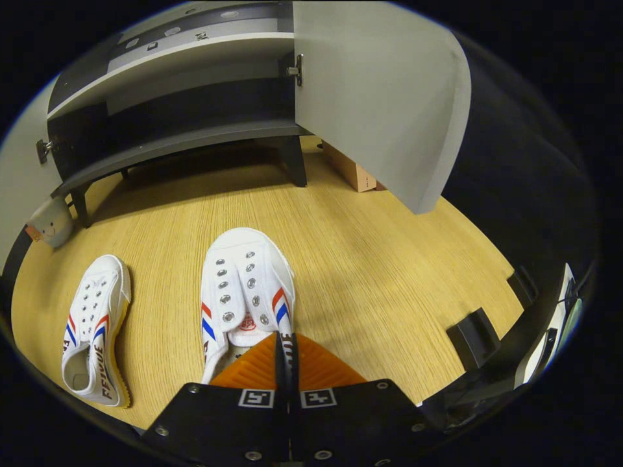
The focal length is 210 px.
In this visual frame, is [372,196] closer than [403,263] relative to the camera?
No

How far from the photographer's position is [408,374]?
0.416ft

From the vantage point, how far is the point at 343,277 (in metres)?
0.210

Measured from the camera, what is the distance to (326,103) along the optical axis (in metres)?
0.180

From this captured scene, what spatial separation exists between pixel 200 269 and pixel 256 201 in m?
0.153

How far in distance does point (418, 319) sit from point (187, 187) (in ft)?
1.396

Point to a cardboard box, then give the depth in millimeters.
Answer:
(351, 172), 350 millimeters

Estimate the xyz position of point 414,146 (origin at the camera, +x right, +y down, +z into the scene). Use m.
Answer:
(0.063, -0.058, 0.103)

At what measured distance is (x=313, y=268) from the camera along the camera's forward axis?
21.7cm

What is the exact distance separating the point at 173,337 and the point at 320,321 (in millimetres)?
139

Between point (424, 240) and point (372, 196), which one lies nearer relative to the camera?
point (424, 240)

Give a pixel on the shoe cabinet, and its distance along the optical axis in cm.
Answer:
[179, 144], 23.1 cm

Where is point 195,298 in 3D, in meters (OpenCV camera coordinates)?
(-0.113, 0.073, 0.171)

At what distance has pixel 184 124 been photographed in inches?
13.56

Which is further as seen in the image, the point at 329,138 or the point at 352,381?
the point at 329,138

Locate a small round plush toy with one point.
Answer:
(51, 222)

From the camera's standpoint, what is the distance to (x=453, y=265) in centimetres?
23.0

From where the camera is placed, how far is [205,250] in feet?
0.726

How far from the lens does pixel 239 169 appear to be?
393 millimetres

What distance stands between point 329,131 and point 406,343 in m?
0.249
